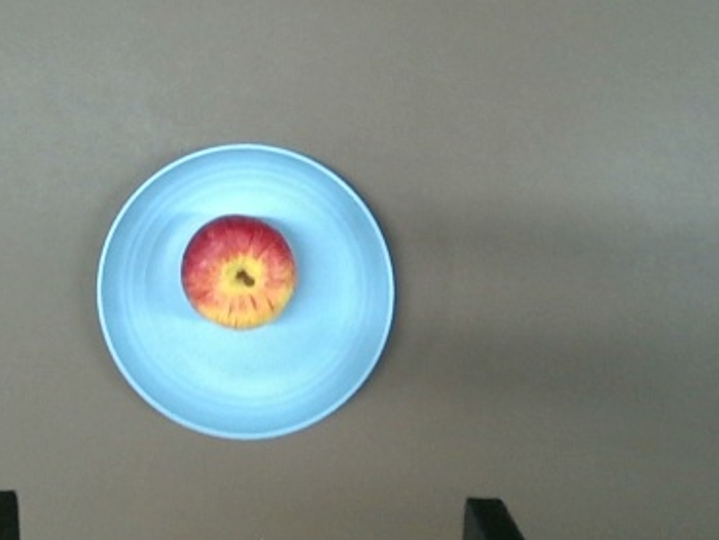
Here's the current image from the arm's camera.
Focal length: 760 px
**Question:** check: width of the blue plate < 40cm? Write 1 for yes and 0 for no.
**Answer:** 1

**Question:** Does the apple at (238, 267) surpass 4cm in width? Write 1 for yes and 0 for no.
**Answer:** 1

